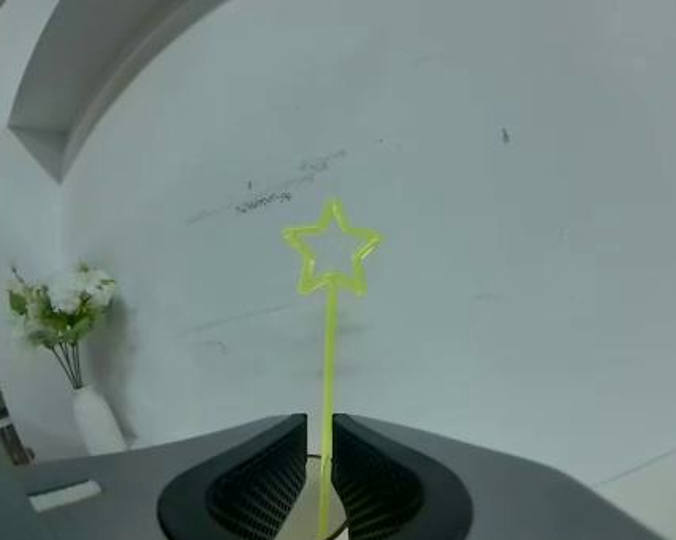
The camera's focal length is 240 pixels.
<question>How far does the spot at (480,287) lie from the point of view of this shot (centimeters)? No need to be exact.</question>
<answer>14</answer>
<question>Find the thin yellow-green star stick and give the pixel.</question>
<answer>(325,360)</answer>
